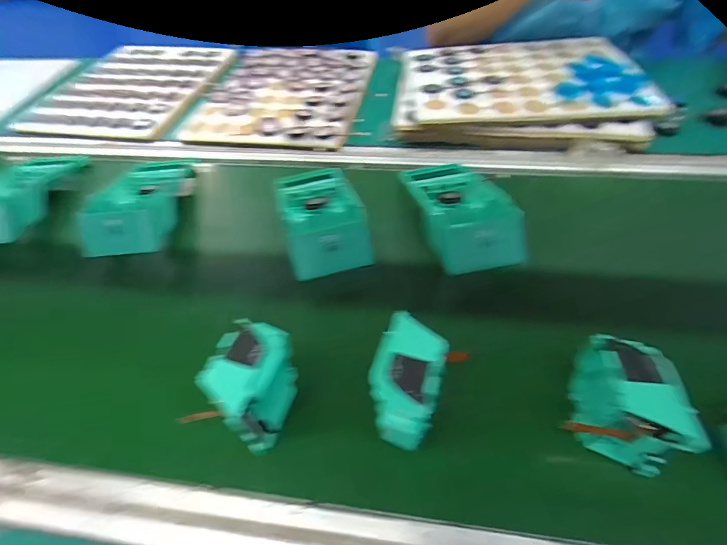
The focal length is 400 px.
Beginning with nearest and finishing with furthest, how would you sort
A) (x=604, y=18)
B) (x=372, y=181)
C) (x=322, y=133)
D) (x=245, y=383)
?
1. (x=245, y=383)
2. (x=372, y=181)
3. (x=322, y=133)
4. (x=604, y=18)

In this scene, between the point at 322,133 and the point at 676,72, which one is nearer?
the point at 322,133

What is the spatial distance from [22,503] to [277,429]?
191mm

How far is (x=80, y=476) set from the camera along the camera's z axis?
0.316m

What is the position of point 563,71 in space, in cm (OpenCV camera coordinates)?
(29.4, -29.5, 58.9)

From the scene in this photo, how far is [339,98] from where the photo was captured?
2.075 feet

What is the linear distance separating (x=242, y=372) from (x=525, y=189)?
70.1 centimetres

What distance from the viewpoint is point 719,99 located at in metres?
0.622

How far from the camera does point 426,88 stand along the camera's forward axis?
0.591 meters

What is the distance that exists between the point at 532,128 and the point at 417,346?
378 millimetres

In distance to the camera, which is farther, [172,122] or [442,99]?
[172,122]

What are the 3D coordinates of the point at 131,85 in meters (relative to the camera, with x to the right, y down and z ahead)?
(-0.414, -0.334, 0.715)

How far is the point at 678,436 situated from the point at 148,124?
72.5 cm

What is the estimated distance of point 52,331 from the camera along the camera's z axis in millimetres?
485

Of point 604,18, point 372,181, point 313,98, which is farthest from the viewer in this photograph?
point 604,18

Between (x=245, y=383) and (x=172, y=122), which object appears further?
(x=172, y=122)

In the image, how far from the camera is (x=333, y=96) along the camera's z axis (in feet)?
2.083

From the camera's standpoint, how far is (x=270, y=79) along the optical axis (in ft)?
2.260

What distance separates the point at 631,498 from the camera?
0.292 m

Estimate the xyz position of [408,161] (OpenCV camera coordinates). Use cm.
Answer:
(5.9, -14.7, 53.0)

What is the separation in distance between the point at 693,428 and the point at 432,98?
0.477 meters

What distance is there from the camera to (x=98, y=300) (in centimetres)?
51.1

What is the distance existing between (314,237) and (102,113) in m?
0.503
